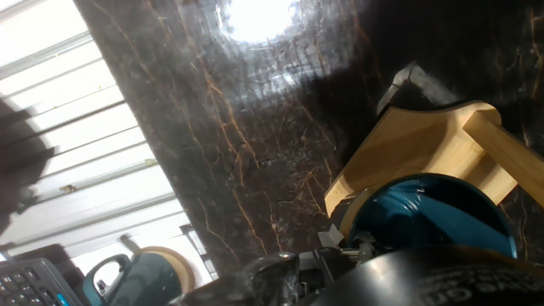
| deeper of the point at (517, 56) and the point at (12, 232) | The point at (12, 232) |
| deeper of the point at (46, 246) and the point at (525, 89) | The point at (46, 246) |
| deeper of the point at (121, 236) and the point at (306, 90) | The point at (121, 236) |
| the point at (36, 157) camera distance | 42 centimeters |
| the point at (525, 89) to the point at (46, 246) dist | 55 centimeters |
